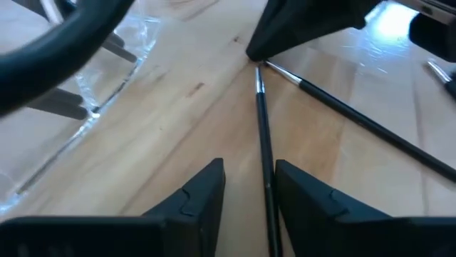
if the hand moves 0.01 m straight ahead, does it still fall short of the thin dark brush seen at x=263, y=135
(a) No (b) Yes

b

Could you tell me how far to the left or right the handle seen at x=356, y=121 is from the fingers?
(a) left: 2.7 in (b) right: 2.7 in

b

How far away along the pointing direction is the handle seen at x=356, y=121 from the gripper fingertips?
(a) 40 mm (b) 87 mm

a

